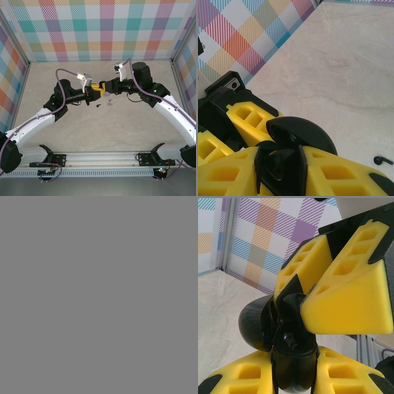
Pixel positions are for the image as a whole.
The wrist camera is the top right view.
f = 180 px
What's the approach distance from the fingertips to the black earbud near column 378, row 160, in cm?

Approximately 18.2cm.

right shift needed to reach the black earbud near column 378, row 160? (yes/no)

Yes

